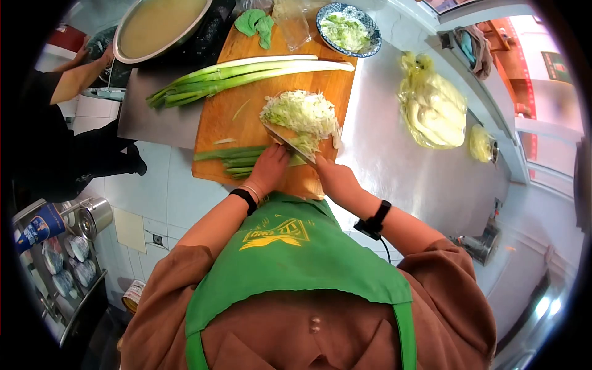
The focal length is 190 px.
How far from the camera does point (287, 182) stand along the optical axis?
22.77 inches

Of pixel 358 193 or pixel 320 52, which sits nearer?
pixel 358 193

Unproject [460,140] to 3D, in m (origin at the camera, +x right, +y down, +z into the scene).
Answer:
(0.748, -0.213, 0.630)

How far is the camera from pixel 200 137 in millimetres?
489

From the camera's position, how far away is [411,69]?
564mm

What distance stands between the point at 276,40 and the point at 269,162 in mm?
391

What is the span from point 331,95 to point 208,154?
1.342 ft

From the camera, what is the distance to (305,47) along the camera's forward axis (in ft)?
1.553

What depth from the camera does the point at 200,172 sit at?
0.511 metres

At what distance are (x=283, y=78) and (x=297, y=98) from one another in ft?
0.266

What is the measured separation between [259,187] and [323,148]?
0.240 metres

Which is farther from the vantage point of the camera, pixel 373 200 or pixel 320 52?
pixel 320 52

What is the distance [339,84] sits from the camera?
535 mm

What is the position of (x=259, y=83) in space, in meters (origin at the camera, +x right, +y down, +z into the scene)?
(-0.117, -0.296, 0.488)

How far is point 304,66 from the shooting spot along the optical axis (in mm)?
474

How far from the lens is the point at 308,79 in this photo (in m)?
0.514

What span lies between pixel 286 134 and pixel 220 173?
0.225 meters

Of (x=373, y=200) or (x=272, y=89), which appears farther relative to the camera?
(x=272, y=89)

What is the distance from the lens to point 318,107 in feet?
1.706

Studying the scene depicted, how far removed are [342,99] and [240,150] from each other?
351mm

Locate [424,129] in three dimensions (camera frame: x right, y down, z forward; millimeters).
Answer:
(484, -220, 602)
